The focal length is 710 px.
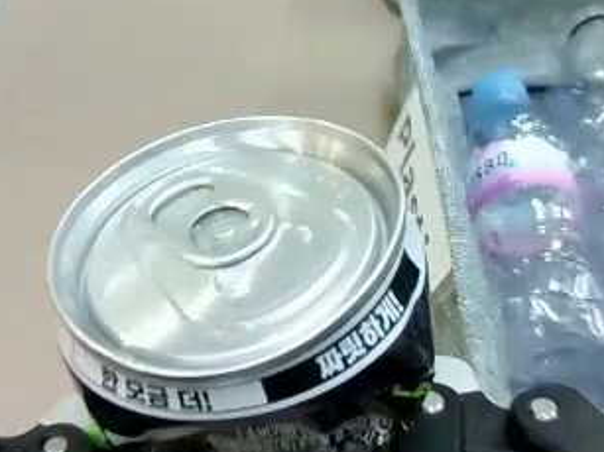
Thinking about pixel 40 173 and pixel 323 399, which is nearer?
pixel 323 399

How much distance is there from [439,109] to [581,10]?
6.51 inches

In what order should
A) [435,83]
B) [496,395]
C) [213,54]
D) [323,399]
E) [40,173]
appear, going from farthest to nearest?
1. [213,54]
2. [40,173]
3. [435,83]
4. [496,395]
5. [323,399]

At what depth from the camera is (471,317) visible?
0.816ft

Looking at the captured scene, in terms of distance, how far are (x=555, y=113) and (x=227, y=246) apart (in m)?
0.342

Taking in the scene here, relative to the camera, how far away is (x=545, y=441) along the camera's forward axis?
98 mm

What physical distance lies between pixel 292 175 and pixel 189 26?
0.399 meters

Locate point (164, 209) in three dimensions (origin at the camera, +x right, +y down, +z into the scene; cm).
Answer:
(-2.3, -0.3, 11.8)

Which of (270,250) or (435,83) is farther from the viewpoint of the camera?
(435,83)

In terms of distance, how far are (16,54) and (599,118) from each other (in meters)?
0.397

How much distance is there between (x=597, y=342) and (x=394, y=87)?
209 millimetres

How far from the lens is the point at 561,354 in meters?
0.311

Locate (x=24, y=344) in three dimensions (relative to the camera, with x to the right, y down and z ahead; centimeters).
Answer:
(-14.0, 6.3, 34.4)

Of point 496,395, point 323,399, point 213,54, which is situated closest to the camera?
point 323,399

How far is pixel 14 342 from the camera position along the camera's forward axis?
34.5 cm

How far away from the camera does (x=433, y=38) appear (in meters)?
0.414

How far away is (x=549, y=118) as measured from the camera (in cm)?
40.1

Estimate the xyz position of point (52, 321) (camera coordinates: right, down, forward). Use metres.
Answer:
(-0.128, 0.051, 0.352)

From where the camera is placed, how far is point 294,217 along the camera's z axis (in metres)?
0.113

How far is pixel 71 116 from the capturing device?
43.9 cm

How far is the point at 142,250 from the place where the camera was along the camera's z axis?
113mm

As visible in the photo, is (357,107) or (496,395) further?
(357,107)

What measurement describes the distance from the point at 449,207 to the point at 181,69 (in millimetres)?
250
